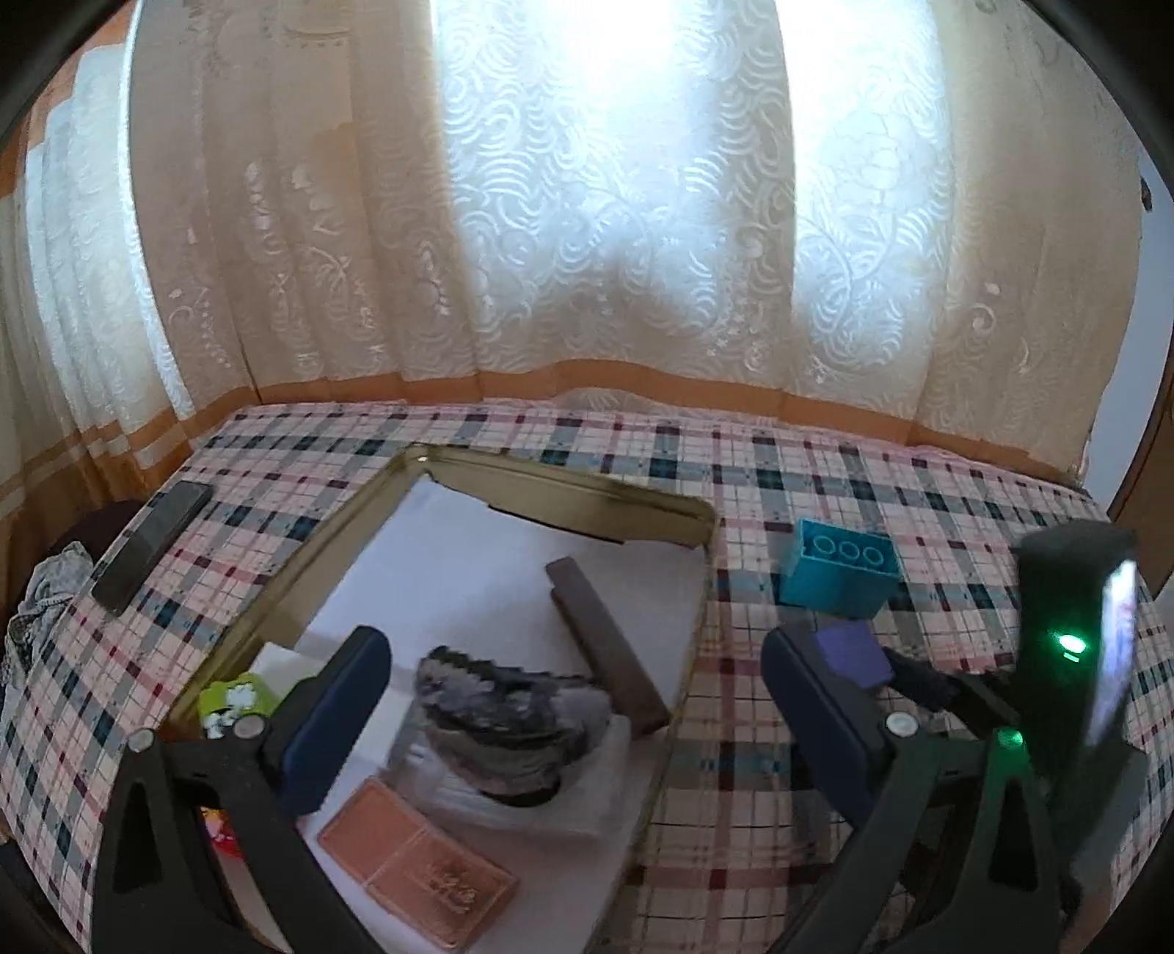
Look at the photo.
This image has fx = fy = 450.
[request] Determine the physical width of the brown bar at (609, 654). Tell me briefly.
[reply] About 1.9cm, judging by the image.
